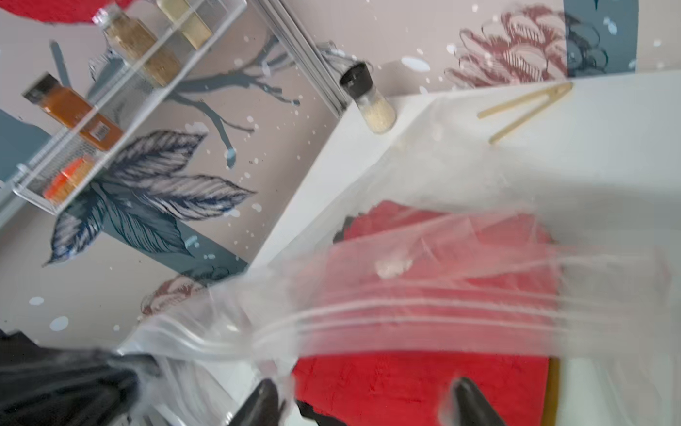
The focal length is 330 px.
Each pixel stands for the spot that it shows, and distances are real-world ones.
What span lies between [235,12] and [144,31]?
16.1 cm

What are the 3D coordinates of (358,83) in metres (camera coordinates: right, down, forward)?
(0.039, -0.238, 0.638)

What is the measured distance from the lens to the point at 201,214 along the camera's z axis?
724 millimetres

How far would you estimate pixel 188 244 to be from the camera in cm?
71.4

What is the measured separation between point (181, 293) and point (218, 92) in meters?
0.405

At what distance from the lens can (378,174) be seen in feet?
2.074

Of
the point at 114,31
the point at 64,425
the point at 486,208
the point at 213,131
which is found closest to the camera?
the point at 64,425

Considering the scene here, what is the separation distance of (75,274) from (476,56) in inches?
31.56

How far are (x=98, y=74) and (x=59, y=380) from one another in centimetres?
59.4

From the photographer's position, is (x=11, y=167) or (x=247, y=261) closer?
(x=11, y=167)

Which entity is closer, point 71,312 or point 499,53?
point 499,53

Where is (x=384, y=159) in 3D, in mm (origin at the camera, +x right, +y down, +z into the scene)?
(91, -98, 641)

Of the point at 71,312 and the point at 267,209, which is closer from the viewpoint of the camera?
the point at 71,312

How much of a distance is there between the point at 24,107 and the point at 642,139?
0.871 meters

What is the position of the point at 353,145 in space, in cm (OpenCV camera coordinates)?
(3.2, -14.2, 73.4)

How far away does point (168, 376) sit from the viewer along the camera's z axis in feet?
0.530

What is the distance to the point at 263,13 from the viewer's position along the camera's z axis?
2.421 feet

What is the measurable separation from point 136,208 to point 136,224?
0.091 ft

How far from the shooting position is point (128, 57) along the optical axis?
51.7 centimetres

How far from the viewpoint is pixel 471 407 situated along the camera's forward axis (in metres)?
0.079

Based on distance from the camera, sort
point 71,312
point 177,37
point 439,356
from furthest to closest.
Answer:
point 71,312
point 177,37
point 439,356

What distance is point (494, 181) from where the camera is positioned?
472 mm

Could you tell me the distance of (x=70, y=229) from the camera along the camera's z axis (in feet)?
1.918
